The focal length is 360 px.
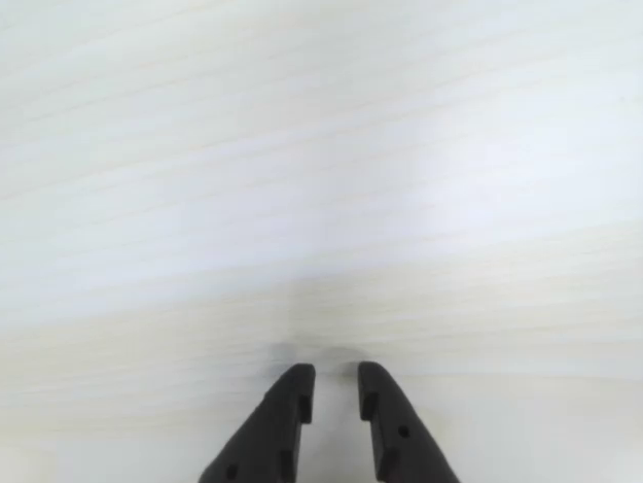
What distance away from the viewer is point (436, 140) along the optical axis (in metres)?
0.126

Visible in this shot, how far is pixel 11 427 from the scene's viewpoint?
0.135 metres

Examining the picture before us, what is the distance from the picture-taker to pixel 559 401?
0.387ft

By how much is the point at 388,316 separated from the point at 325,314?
22mm

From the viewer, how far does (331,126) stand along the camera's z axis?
0.425 ft

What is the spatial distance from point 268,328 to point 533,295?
8.9 centimetres

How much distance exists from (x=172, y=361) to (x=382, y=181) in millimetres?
102

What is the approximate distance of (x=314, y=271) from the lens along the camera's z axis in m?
0.127

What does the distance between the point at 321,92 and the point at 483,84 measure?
53 mm

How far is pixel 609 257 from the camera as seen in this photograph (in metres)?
0.119

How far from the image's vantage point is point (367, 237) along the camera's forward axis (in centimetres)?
12.7

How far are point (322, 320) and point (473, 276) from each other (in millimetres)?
53

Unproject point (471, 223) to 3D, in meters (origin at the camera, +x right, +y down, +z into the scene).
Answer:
(0.049, -0.006, 0.124)

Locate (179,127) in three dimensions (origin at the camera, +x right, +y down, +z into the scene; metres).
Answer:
(-0.054, -0.043, 0.135)

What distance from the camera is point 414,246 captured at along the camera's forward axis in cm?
12.5

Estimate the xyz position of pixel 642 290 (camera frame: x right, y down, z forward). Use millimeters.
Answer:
(99, 16, 117)

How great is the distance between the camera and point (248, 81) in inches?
5.25
